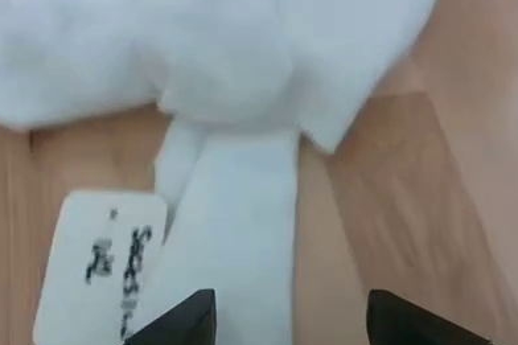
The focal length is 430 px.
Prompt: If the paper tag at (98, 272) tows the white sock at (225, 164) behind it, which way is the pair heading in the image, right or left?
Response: Left.

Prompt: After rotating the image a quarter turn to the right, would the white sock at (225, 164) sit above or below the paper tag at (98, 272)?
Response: Below.

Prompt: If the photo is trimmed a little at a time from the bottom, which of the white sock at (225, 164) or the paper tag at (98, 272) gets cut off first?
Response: The paper tag.

